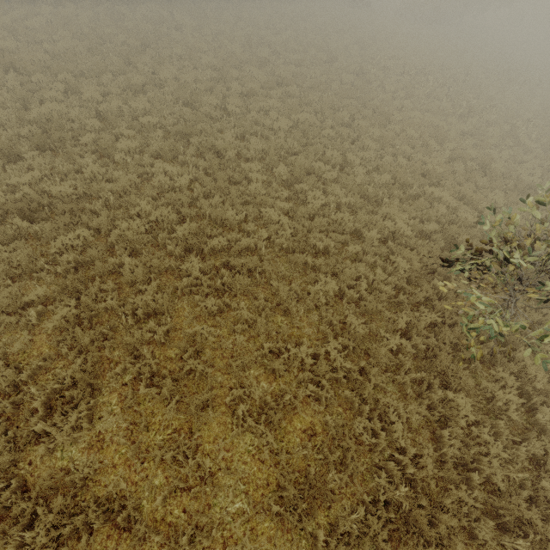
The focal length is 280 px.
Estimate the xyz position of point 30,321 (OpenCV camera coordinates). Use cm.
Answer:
(-489, 94, 550)

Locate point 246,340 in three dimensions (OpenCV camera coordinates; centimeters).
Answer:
(-63, 143, 598)

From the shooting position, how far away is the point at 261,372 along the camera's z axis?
561 cm

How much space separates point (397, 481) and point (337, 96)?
16.3 metres

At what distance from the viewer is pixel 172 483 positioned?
4055 millimetres

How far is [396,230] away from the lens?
336 inches

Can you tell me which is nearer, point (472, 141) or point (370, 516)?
point (370, 516)

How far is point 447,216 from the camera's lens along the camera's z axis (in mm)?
9422

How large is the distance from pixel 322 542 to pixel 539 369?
5631 mm

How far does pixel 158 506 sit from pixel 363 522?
3216mm

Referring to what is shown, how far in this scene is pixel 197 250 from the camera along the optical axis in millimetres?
7000

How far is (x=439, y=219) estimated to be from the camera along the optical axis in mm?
9344

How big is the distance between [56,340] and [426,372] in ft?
24.9

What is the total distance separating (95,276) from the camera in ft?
20.6

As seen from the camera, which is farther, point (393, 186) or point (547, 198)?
point (393, 186)

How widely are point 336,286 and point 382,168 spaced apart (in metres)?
6.70

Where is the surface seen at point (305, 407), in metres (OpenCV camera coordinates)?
(0.59, 2.57, 5.32)

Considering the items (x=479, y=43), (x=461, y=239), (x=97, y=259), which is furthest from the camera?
(x=479, y=43)

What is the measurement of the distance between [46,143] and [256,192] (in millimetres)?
6876

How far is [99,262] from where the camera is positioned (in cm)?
609

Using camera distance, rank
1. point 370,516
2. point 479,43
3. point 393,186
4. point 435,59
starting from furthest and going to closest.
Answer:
1. point 479,43
2. point 435,59
3. point 393,186
4. point 370,516

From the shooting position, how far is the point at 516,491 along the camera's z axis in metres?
4.92

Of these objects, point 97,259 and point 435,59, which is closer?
point 97,259
